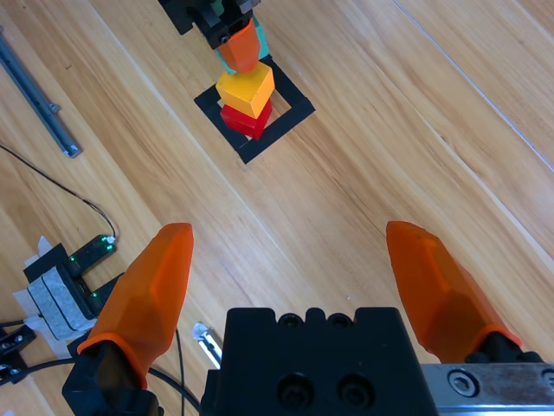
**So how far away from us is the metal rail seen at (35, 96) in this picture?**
0.401 m

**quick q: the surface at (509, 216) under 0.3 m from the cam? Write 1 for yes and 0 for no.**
0

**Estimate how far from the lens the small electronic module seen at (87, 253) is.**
0.378 m

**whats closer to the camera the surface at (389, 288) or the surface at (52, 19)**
The surface at (389, 288)

